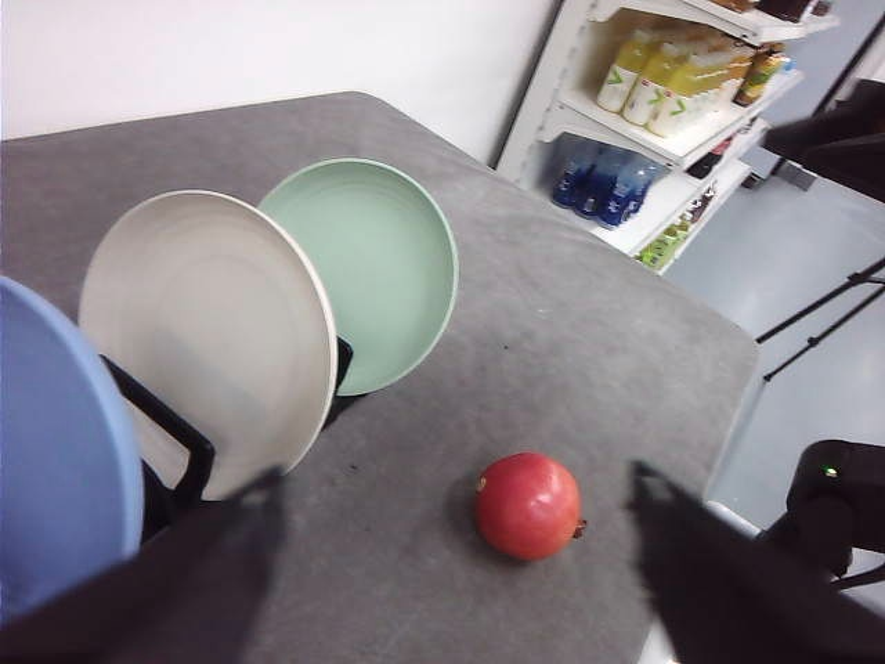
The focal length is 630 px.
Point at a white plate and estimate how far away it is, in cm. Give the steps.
Location: (201, 300)
Edge pixels: (134, 209), (308, 450)
Apparent size = sqrt((308 - 134)^2 + (450 - 209)^2) = 297 px
Physical size: about 19.9 cm
Depth = focal length * physical size / apparent size = 630 * 19.9 / 297 = 42.2 cm
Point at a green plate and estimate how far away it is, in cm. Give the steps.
Location: (376, 238)
Edge pixels: (330, 161), (416, 364)
Apparent size = sqrt((416 - 330)^2 + (364 - 161)^2) = 220 px
Physical size: about 19.3 cm
Depth = focal length * physical size / apparent size = 630 * 19.3 / 220 = 55.3 cm
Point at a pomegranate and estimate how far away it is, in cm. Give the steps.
Location: (527, 491)
Edge pixels: (475, 519), (579, 493)
Apparent size = sqrt((579 - 475)^2 + (519 - 493)^2) = 107 px
Physical size: about 8.2 cm
Depth = focal length * physical size / apparent size = 630 * 8.2 / 107 = 48.3 cm
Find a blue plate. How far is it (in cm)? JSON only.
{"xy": [72, 497], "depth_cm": 31.5}
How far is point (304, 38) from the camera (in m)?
0.941
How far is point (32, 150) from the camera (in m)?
0.672
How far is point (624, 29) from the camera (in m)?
1.656
